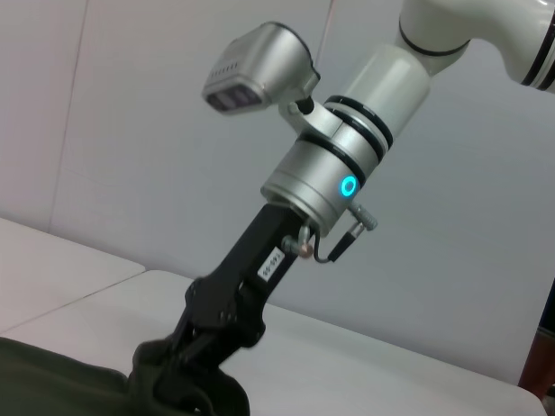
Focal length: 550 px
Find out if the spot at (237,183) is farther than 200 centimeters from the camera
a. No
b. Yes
a.
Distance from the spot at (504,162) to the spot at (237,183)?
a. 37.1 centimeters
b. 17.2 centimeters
a.
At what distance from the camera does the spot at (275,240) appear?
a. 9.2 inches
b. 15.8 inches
b.
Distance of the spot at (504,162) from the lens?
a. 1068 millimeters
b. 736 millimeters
b.
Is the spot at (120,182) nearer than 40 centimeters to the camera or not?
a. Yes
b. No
b.
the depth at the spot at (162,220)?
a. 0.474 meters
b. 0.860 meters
b.
